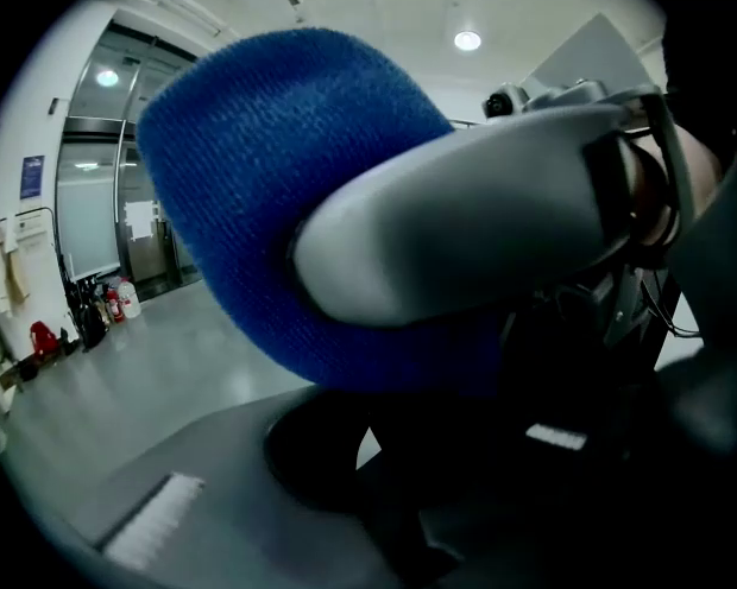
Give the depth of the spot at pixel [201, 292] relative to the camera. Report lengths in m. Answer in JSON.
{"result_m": 2.131}

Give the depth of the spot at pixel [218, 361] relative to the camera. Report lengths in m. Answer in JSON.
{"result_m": 1.060}

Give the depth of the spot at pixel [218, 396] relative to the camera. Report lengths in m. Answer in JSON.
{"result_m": 0.820}

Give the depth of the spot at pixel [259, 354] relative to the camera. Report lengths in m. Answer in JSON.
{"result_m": 1.197}

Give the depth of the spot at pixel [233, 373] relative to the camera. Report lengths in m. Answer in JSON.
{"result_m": 0.998}

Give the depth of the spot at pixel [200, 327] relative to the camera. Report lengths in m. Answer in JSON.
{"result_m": 1.394}

